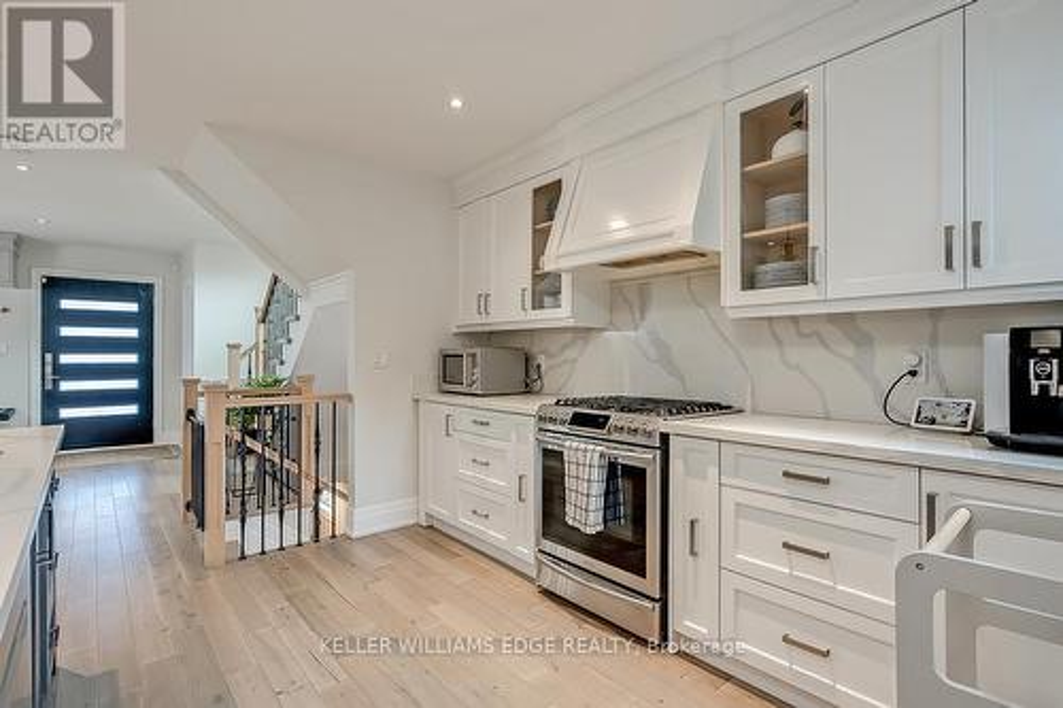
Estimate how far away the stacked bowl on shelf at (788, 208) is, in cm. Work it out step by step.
Opposite edges: (764, 210), (806, 210)
Real span ≈ 16.9 cm
Span in the image = 806 - 764 = 42 px
Focal length ≈ 540 px
Distance from the camera = focal length * real span / span in the image = 540 * 16.9 / 42 = 217.3 cm
